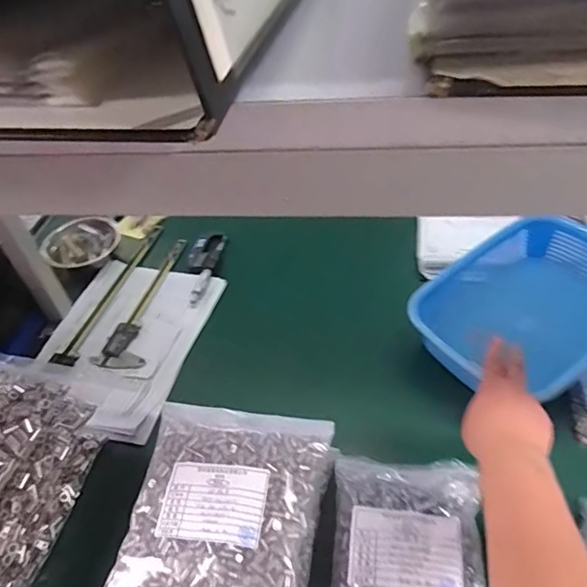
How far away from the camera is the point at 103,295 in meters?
0.813

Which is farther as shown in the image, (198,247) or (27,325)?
(198,247)

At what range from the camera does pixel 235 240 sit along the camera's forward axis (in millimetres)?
888

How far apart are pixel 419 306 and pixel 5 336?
0.590m

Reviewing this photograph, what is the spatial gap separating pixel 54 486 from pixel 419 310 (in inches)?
19.23

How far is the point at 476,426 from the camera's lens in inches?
17.57

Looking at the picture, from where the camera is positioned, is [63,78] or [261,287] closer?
[63,78]

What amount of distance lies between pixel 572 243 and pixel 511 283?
0.099m

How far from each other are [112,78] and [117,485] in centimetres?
53.7

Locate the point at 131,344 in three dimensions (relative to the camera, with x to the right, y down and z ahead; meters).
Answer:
(-0.239, 0.076, 0.729)

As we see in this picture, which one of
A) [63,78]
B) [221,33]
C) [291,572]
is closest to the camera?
[221,33]

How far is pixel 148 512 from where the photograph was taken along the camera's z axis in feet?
1.584

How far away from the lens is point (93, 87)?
17.4cm

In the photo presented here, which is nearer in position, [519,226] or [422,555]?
[422,555]

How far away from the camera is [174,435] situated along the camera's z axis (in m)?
0.520

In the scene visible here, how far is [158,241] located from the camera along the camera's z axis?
907mm

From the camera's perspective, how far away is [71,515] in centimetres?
56.1

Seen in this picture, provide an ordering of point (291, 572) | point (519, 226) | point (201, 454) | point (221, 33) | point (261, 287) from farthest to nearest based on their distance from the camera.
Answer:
1. point (261, 287)
2. point (519, 226)
3. point (201, 454)
4. point (291, 572)
5. point (221, 33)

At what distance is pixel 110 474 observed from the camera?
59.9 centimetres

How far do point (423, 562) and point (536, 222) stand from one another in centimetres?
50.9

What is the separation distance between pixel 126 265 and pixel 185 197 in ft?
2.260

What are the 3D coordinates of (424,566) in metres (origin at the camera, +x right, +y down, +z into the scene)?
(0.114, 0.238, 0.431)

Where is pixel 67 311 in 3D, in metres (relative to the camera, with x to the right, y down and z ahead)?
(-0.355, 0.028, 0.776)
